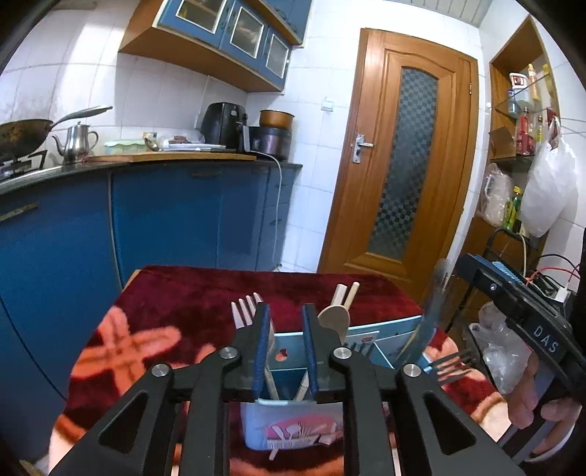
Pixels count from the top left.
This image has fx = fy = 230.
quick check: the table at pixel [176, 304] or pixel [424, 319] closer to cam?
pixel [424, 319]
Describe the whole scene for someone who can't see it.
This is a kitchen with white tiled walls, blue cabinets and cookware along the counter. In the foreground, black gripper fingers are in front of a container of cutlery on a dark red patterned cloth. Shelves holding bottles and hanging plastic bags are on the right.
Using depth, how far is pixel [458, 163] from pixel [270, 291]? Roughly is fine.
1408 millimetres
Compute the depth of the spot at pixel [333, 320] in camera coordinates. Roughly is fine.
149 millimetres
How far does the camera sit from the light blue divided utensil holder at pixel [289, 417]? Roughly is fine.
116 millimetres
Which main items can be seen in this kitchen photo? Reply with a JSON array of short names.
["door", "kettle", "frying pan", "cabinets", "utensil holder", "forks", "tablecloth", "plastic bag", "shelves"]
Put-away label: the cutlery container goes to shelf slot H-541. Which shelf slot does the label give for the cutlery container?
The label gives shelf slot H-541.
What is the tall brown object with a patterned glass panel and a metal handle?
It is a wooden door.
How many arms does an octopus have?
An octopus has eight arms.
